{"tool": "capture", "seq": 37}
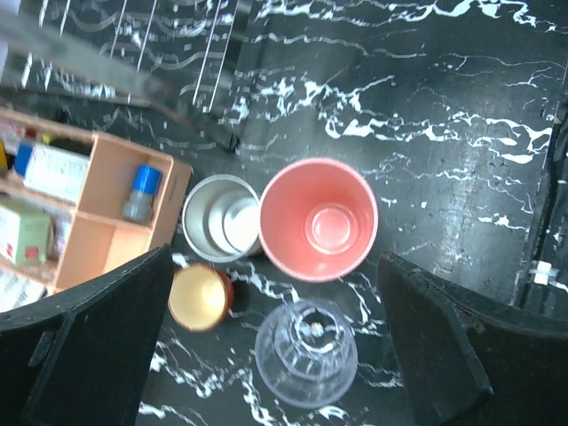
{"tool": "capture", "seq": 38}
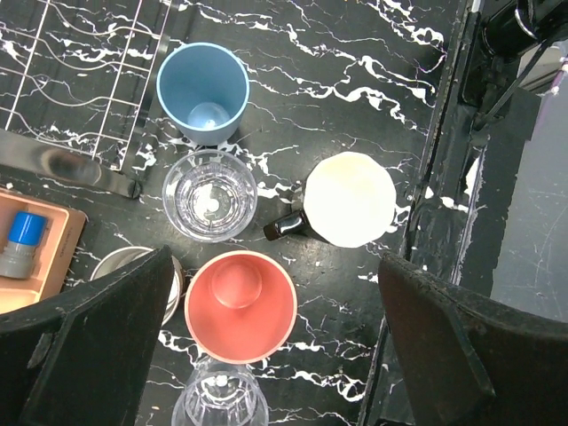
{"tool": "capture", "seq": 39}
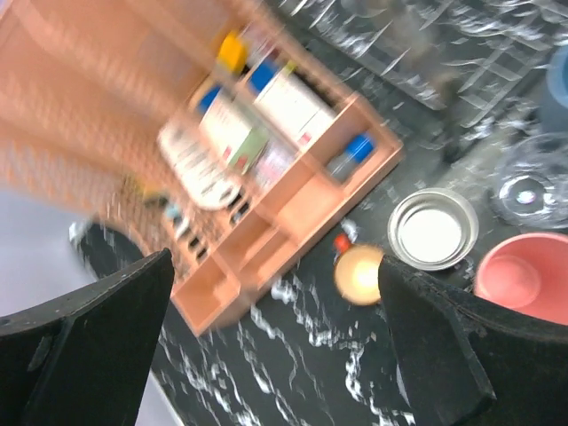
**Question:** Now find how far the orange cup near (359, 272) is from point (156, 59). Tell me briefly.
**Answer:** Best guess: 385 mm.

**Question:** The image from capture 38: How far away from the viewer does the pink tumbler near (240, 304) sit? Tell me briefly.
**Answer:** Maybe 394 mm.

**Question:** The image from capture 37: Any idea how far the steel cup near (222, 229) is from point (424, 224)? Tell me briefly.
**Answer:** Around 216 mm, point to point.

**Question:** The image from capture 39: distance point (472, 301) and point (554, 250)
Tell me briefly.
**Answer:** About 263 mm apart.

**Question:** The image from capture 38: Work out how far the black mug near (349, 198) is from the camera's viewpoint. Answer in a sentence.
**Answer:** I'd estimate 304 mm.

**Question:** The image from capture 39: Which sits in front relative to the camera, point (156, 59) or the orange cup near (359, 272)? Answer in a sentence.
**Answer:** The orange cup near (359, 272) is closer to the camera.

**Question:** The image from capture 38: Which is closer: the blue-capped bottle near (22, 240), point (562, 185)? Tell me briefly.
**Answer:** The blue-capped bottle near (22, 240), it seems.

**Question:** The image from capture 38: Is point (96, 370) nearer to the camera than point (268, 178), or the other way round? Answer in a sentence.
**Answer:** It's point (96, 370).

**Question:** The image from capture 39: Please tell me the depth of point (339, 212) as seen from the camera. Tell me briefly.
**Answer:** Somewhere near 428 mm.

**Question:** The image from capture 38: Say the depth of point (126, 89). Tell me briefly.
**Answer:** 388 mm.

